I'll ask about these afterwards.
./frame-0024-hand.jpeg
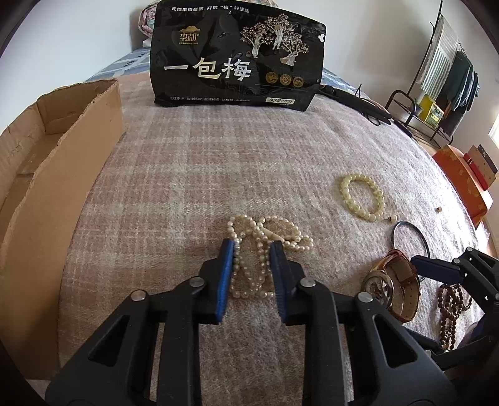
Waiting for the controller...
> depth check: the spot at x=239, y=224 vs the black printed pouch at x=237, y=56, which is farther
black printed pouch at x=237, y=56
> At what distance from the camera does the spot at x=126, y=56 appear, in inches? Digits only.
21.2
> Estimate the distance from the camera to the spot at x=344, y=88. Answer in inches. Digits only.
21.3
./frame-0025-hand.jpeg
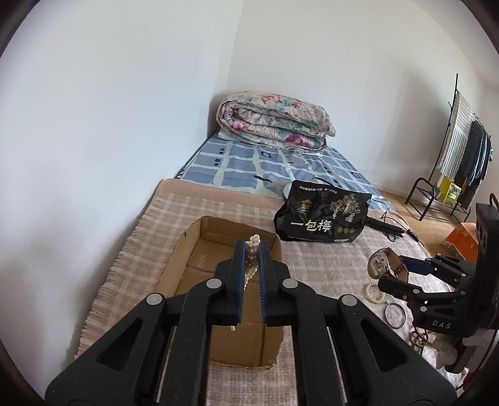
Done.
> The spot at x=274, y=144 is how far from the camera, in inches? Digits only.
44.9
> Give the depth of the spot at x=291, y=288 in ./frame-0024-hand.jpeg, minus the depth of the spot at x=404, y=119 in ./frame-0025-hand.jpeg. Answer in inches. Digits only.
-51.9
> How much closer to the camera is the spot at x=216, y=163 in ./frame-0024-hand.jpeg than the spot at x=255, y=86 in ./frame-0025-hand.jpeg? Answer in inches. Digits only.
47.2
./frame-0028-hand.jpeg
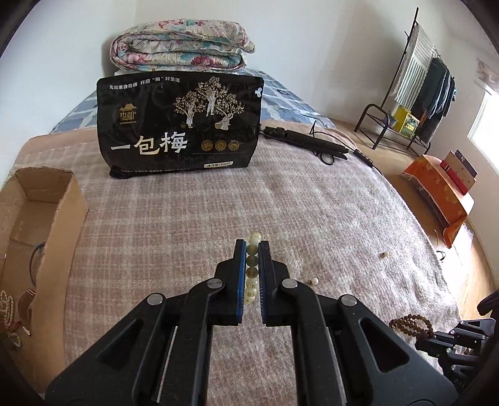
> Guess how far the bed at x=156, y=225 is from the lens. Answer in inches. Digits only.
8.2
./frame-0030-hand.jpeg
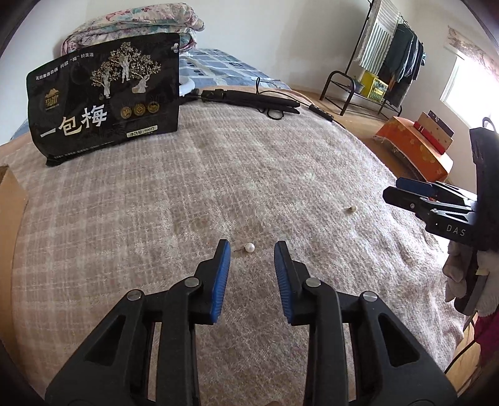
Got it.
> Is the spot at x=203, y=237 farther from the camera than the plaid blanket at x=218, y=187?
no
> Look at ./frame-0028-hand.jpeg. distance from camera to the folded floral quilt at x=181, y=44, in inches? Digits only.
26.2
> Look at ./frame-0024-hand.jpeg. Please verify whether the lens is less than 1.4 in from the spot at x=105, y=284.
no
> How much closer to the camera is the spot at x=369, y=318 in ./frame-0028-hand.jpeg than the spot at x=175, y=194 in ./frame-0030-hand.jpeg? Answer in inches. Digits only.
5.3
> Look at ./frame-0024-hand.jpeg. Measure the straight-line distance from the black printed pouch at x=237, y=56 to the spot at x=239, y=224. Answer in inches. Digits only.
8.1
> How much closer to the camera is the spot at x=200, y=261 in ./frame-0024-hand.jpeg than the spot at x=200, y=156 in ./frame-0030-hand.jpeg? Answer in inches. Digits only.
4.9
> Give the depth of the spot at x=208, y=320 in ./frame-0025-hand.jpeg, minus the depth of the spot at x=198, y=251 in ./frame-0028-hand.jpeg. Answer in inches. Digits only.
-5.5
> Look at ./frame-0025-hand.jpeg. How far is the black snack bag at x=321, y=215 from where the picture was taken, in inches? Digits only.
16.9
